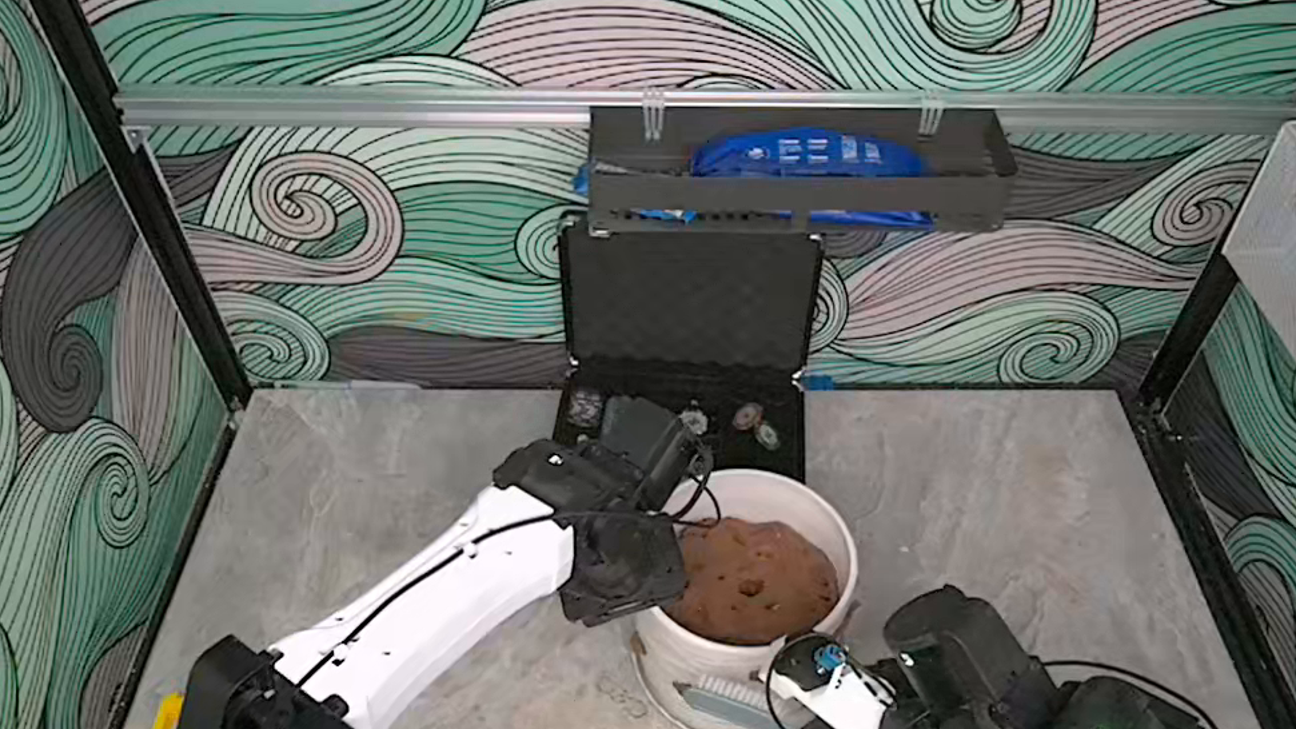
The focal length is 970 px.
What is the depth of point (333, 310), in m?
1.19
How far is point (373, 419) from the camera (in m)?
1.22
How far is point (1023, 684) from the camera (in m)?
0.57
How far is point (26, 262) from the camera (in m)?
0.87
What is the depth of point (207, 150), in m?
1.02
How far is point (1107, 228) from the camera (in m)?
1.10
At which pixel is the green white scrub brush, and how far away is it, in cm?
(729, 693), 75.0 cm
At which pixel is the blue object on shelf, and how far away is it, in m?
(725, 158), 0.946 m
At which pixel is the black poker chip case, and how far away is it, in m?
(716, 326), 1.152 m
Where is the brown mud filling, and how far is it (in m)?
(757, 582), 0.920 m
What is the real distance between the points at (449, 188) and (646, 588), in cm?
54.9
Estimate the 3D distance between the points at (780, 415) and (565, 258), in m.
0.32
